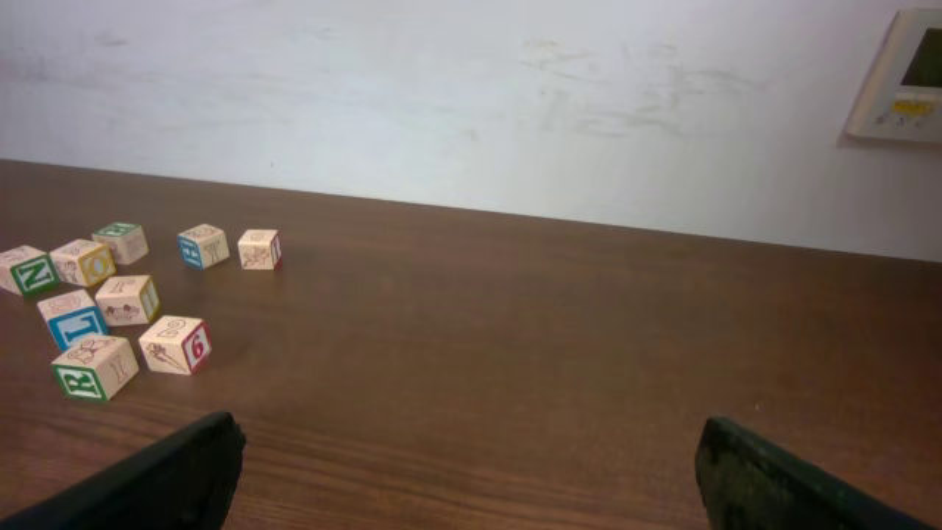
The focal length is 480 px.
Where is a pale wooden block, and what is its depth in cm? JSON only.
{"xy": [174, 340], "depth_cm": 32.6}
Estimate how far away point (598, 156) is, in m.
0.573
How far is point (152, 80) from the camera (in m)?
0.609
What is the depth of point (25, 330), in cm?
37.1
